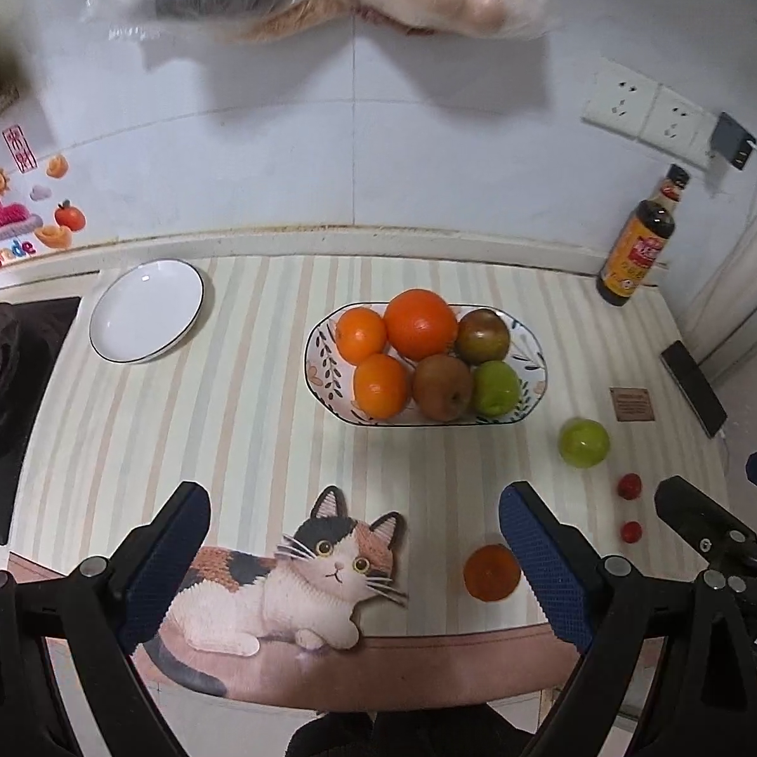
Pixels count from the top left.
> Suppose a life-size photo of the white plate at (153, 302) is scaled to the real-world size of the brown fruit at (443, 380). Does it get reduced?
Yes
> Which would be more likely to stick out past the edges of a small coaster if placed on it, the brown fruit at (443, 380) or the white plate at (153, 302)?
The white plate
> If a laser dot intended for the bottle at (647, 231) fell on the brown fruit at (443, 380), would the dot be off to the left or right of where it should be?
Left
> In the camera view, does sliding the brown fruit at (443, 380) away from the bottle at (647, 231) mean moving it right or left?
Left
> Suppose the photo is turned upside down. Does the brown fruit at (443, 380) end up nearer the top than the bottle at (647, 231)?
Yes
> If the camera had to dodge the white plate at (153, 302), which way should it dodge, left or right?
Right
